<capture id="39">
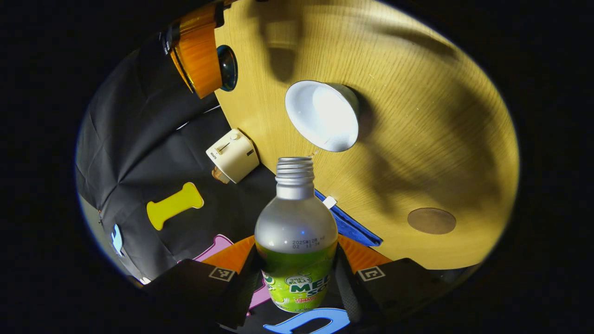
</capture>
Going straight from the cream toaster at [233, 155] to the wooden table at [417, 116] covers 466 millimeters.
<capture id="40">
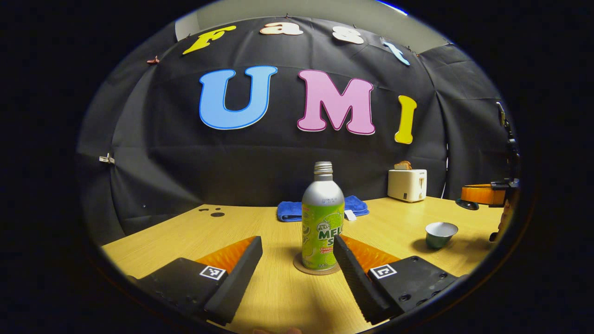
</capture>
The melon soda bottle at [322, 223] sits 159 millimeters from the camera.
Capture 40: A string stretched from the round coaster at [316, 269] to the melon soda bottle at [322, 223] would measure 89 millimeters.
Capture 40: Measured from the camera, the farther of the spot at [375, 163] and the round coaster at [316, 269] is the spot at [375, 163].
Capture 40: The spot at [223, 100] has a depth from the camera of 423 millimeters.
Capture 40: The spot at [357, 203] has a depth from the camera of 477 millimeters.
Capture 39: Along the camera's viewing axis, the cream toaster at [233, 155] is 439 millimeters out.
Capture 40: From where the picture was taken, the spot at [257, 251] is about 121 millimeters away.
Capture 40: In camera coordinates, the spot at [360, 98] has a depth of 492 millimeters.
